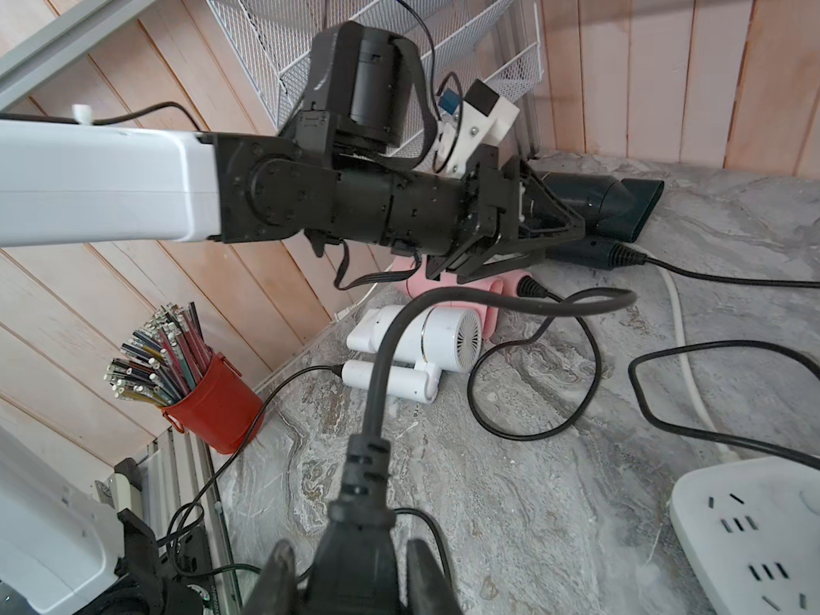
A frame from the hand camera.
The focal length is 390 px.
Prompt: camera to the white dryer seen at (445, 339) distance pls
No need to be exact.
Response: 16 inches

Prompt: Is the gripper going to be short of the white power strip seen at (812, 601) even after moving 1.4 inches in the direction it points? Reply YES or NO.
Response: YES

Prompt: From the jaws, how far left or right is the white power strip seen at (812, 601)? No need to be exact.
Response: Right 10 inches

Prompt: If you want to line up with the white dryer seen at (445, 339), is it a left or a right move?
Response: Right

